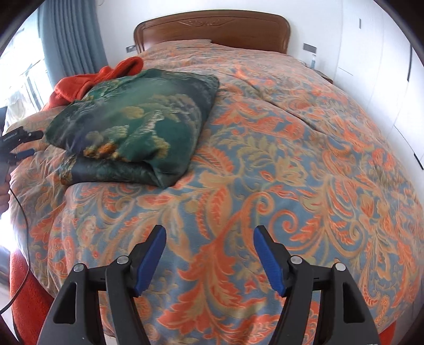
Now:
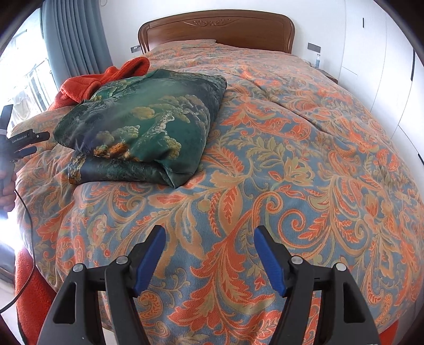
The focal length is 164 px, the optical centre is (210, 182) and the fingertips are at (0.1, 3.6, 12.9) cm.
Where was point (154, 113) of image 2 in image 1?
[143, 113]
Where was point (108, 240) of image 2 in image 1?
[97, 241]
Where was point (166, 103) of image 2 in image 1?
[155, 103]
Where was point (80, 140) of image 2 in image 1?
[71, 140]
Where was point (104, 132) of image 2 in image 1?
[94, 132]
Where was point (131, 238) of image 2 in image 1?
[119, 239]
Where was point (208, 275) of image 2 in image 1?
[196, 278]
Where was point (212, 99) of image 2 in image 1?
[203, 98]
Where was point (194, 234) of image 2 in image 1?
[181, 236]
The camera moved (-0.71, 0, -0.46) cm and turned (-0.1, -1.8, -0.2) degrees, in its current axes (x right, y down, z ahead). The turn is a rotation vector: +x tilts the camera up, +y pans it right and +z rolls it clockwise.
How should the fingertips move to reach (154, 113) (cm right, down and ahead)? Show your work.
Same point in image 1: (143, 113)
Lens distortion: too large to triangulate
Depth by eye ≈ 20.7 cm
Right of the camera ≈ -7.8 cm
Down from the camera ≈ -9.7 cm
From the fingertips = (right, down, depth) - fingertips = (-7.8, -9.7, 20.7) - (0.1, 3.6, 12.9) = (-7.9, -13.3, 7.8) cm
Between the fingers? no
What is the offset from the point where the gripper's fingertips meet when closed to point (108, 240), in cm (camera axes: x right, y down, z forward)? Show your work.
Same point in image 1: (97, 241)
Lens distortion: too large to triangulate
Depth by eye ≈ 14.8 cm
Right of the camera ≈ -11.3 cm
Down from the camera ≈ 6.5 cm
From the fingertips = (right, down, depth) - fingertips = (-11.3, 6.5, 14.8) - (0.1, 3.6, 12.9) = (-11.4, 2.9, 1.9) cm
Between the fingers? no
